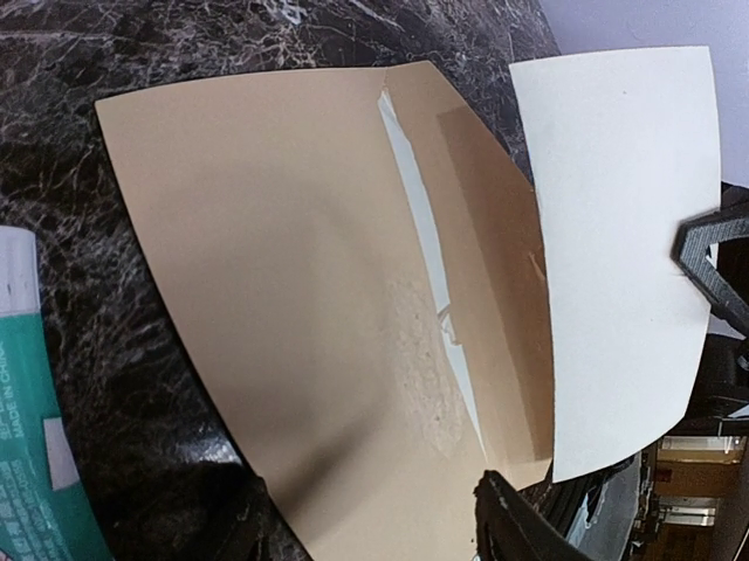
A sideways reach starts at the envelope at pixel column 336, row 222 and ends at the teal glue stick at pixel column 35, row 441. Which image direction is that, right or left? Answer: left
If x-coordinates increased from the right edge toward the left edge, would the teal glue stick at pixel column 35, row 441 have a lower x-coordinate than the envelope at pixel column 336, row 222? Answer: no
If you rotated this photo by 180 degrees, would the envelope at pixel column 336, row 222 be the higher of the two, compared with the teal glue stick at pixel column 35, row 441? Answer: no
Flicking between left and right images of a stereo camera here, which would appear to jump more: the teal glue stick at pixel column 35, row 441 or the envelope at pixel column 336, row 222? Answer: the teal glue stick
